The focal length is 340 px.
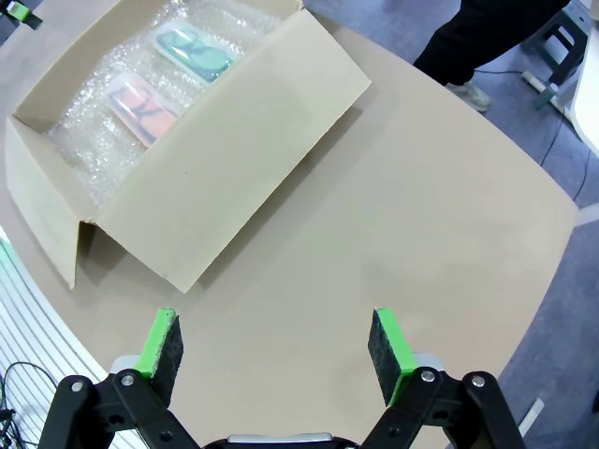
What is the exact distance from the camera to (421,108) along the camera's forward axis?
1.391 ft

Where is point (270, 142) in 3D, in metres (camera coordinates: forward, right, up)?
(0.360, -0.032, 0.096)

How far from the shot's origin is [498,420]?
0.07 meters

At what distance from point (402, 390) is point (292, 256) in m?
0.30

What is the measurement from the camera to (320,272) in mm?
386

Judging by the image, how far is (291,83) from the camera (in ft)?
1.17

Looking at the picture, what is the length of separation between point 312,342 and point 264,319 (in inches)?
2.39

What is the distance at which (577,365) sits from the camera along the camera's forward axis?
1153 millimetres

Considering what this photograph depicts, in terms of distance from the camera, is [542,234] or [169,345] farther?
[542,234]

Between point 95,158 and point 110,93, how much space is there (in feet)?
0.35

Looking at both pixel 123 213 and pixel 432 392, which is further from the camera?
pixel 123 213

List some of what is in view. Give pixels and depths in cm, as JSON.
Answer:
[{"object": "mint case", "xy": [194, 51], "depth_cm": 41.2}]

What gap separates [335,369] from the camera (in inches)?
14.37

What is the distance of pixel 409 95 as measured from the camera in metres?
0.43

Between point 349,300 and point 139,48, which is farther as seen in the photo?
point 139,48

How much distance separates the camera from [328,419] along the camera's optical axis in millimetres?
354

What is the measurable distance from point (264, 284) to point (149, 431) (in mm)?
316

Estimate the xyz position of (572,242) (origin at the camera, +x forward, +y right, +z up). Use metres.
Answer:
(1.270, 1.329, -0.059)
